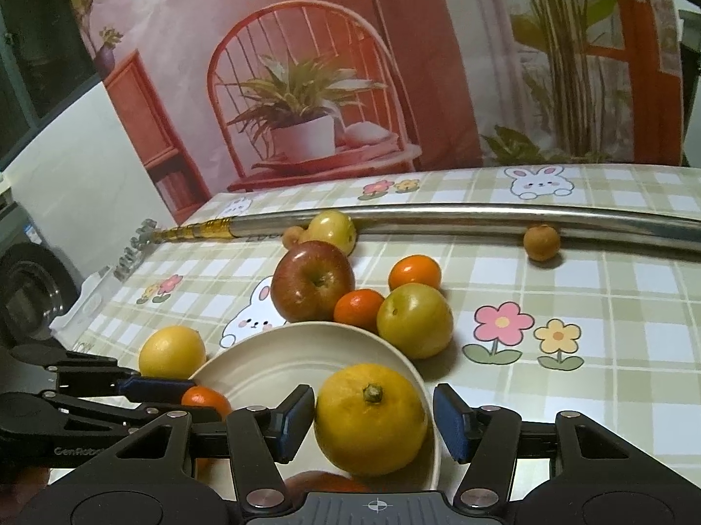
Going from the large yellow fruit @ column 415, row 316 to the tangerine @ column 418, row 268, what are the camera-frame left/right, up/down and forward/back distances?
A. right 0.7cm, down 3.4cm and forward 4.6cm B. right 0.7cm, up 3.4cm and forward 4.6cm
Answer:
B
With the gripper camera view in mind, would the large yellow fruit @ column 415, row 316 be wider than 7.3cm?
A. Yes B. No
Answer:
B
